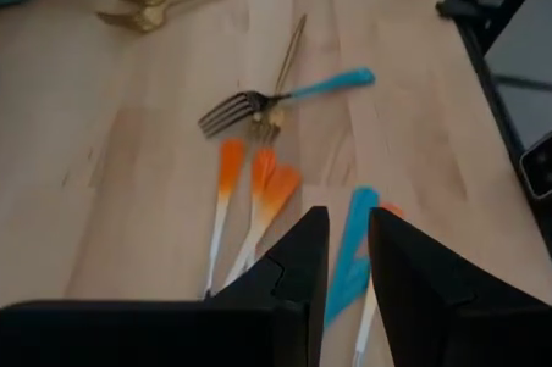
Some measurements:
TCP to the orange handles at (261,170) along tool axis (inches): 6.9
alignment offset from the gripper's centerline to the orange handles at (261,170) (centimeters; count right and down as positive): -5.1, 5.1
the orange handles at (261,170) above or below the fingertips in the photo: above
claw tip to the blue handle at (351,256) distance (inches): 6.5
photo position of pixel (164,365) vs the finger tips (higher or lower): lower
